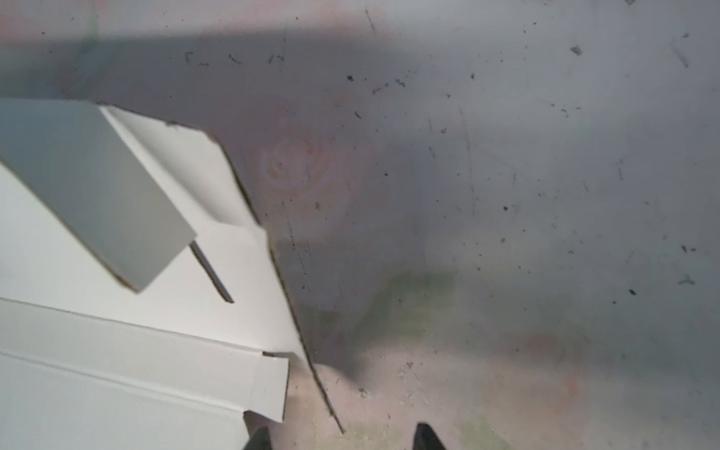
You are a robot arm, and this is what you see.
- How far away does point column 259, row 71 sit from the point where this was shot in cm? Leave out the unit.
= 20
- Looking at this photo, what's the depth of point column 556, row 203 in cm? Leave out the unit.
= 17
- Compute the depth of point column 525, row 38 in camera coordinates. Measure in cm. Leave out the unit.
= 19
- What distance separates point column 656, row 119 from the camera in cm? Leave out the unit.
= 17
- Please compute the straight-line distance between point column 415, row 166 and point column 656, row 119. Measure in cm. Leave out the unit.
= 11
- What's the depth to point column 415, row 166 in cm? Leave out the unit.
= 18
